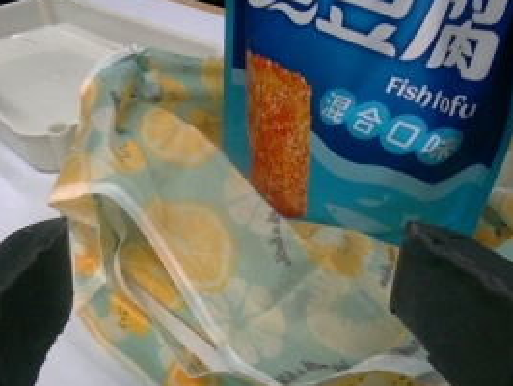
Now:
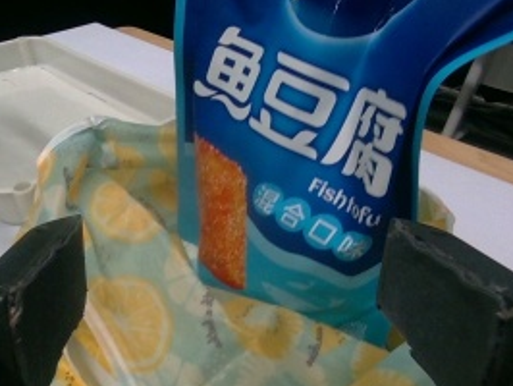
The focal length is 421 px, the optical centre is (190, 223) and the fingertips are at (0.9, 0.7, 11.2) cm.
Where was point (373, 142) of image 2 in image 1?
[473, 18]
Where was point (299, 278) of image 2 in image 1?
[372, 193]
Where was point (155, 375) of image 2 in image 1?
[221, 297]
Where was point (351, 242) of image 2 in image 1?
[439, 140]
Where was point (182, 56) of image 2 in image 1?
out of view
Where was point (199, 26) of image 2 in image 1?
out of view
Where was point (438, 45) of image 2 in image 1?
out of view
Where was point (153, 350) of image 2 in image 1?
[216, 273]
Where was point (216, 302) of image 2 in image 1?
[283, 220]
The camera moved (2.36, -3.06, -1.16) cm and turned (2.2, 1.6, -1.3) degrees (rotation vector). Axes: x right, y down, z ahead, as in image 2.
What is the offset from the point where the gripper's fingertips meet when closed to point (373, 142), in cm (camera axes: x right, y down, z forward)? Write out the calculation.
Match in image 1: (473, 18)
Lens distortion: small
Corrected for the turn = (473, 18) rotated by (-2.2, -1.6, 1.3) degrees = (456, 47)
Disparity in y = 47 − 142 = -95 px
Pixels from centre = 47 − 223 = -176 px
Depth = (focal length × move down − pixels from centre × move ahead) ÷ disparity = (421 × (-3.06) − (-176) × (-1.16)) ÷ (-95) = (-1288.26 − 204.16) ÷ (-95) = -1492.42 ÷ (-95) = 15.7 cm
Right of the camera = (x − centre x) × depth ÷ focal length = (373 − 190) × 15.7 ÷ 421 = 6.8 cm
Down from the camera = (y − centre y) × depth ÷ focal length = (142 − 223) × 15.7 ÷ 421 = -3.0 cm
Offset = (right, down, depth) − fingertips = (6.8, -3.0, 15.7) − (0.9, 0.7, 11.2) = (5.9, -3.7, 4.5) cm
Would closing now pinch that exact spot? no
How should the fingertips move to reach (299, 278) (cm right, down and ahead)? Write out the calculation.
Match in image 1: (372, 193)
Lens distortion: small
Corrected for the turn = (372, 193) rotated by (-2.2, -1.6, 1.3) degrees = (358, 213)
Disparity in y = 213 − 278 = -65 px
Pixels from centre = 213 − 223 = -10 px
Depth = (focal length × move down − pixels from centre × move ahead) ÷ disparity = (421 × (-3.06) − (-10) × (-1.16)) ÷ (-65) = (-1288.26 − 11.6) ÷ (-65) = -1299.86 ÷ (-65) = 20.0 cm
Right of the camera = (x − centre x) × depth ÷ focal length = (299 − 190) × 20.0 ÷ 421 = 5.2 cm
Down from the camera = (y − centre y) × depth ÷ focal length = (278 − 223) × 20.0 ÷ 421 = 2.6 cm
Offset = (right, down, depth) − fingertips = (5.2, 2.6, 20.0) − (0.9, 0.7, 11.2) = (4.3, 1.9, 8.8) cm
Would closing now pinch that exact spot? no
